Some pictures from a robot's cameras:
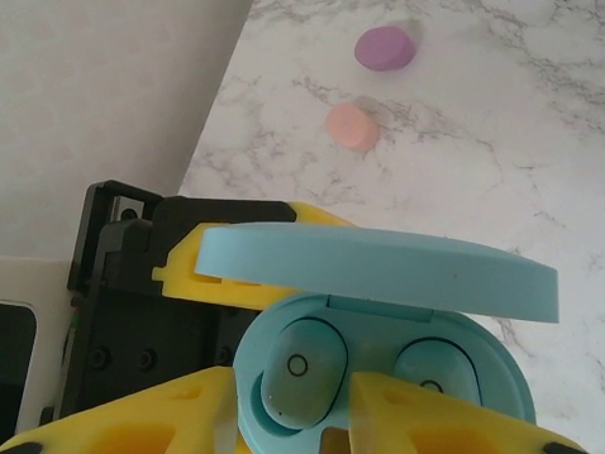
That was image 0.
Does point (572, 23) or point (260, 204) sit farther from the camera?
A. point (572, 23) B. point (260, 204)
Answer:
A
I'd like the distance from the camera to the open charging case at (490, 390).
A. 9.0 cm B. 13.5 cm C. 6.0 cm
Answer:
A
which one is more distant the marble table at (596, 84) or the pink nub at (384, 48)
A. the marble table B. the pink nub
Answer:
B
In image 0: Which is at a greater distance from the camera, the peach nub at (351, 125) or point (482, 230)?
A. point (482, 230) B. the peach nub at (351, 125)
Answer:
B
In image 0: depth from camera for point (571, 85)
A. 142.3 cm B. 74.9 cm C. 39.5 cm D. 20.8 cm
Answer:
C
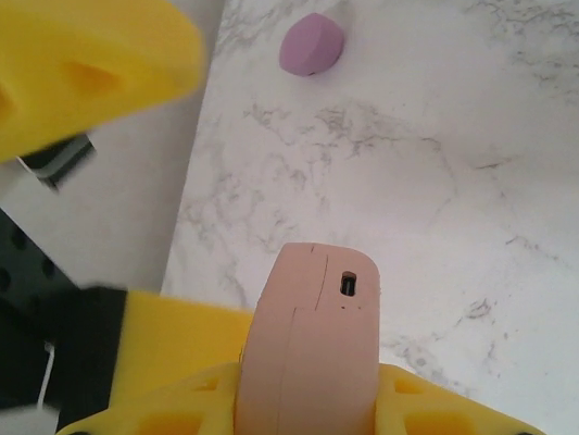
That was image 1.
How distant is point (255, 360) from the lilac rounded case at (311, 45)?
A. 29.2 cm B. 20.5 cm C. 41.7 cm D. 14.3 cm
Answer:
A
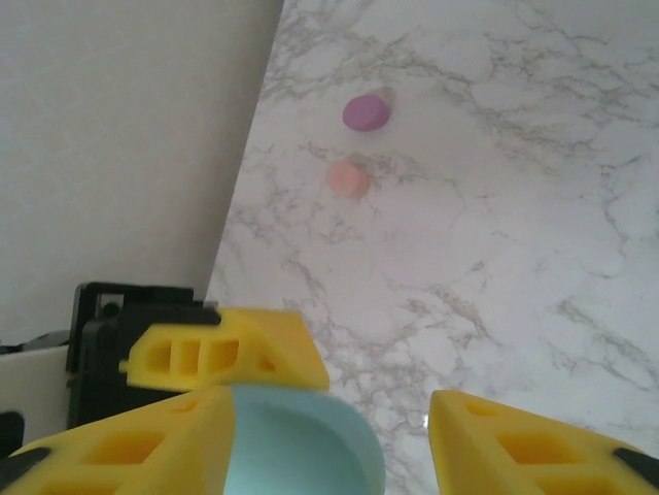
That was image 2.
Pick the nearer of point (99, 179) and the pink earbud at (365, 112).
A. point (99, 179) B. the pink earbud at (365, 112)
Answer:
B
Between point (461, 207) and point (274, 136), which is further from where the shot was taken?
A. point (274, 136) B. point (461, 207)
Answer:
A
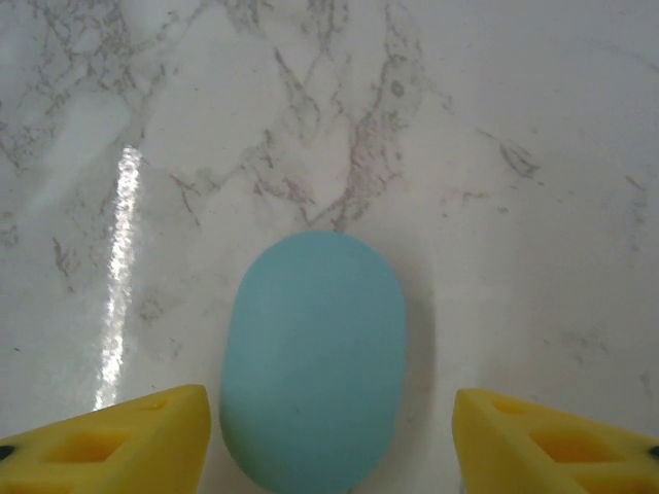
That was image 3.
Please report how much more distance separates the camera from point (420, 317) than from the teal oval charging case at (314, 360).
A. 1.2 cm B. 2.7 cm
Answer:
B
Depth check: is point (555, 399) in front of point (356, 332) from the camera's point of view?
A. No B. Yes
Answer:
A
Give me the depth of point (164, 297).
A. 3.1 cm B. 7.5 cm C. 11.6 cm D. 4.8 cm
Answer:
C
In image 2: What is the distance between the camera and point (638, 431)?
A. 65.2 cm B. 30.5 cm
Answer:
B
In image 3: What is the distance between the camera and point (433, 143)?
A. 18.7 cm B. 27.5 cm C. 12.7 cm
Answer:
C
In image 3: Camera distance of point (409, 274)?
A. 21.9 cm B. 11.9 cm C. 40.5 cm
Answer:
B
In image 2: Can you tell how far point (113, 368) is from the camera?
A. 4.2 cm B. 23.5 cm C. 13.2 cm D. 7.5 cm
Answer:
C
